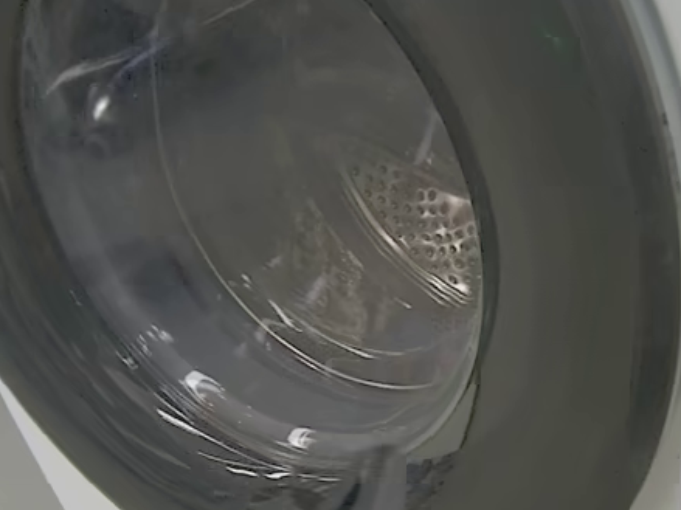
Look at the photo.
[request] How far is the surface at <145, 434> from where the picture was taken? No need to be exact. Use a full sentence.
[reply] In camera coordinates, the surface at <145, 434> has a depth of 19 in.
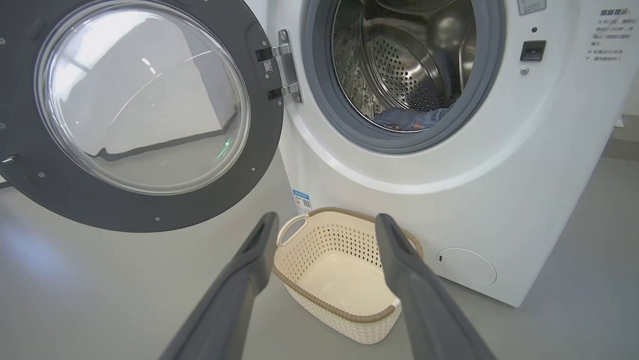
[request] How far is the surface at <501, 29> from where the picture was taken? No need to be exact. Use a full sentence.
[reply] In camera coordinates, the surface at <501, 29> has a depth of 10 in.
